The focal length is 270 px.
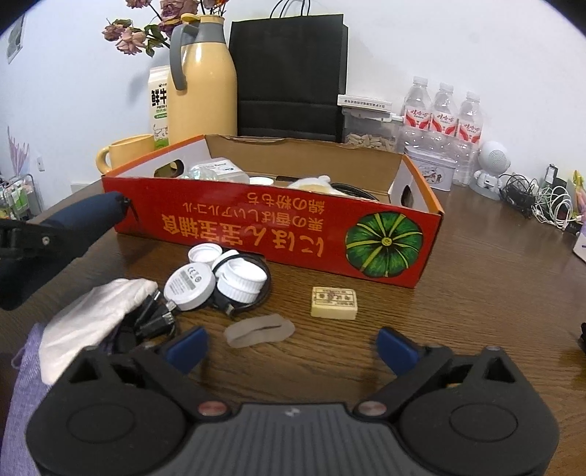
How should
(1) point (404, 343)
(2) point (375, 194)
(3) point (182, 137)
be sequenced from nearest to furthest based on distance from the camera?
(1) point (404, 343)
(2) point (375, 194)
(3) point (182, 137)

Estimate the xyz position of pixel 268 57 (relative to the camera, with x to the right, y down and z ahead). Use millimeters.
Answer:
(-52, -423, 440)

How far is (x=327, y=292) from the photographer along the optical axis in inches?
7.46

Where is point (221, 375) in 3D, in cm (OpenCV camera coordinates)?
(-4.2, 6.4, 14.4)

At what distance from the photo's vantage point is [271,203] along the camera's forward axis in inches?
7.82

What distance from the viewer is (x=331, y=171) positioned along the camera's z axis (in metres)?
0.393

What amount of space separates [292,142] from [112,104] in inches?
31.53

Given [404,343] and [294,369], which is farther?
[294,369]

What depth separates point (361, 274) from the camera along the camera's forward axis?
0.713 ft

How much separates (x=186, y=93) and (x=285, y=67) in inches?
8.18

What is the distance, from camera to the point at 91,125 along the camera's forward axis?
748 millimetres

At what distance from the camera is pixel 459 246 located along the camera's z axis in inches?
11.15

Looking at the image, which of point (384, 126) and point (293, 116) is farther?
point (293, 116)

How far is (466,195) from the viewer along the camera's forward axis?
0.468 meters

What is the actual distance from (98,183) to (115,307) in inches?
17.92

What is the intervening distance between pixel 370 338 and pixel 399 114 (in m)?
0.560

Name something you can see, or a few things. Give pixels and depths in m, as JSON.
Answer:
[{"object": "translucent strip", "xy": [259, 330], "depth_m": 0.168}, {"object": "round white charger", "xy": [189, 287], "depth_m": 0.180}, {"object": "small yellow block", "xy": [334, 302], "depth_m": 0.182}]

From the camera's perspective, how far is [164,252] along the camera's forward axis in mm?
239
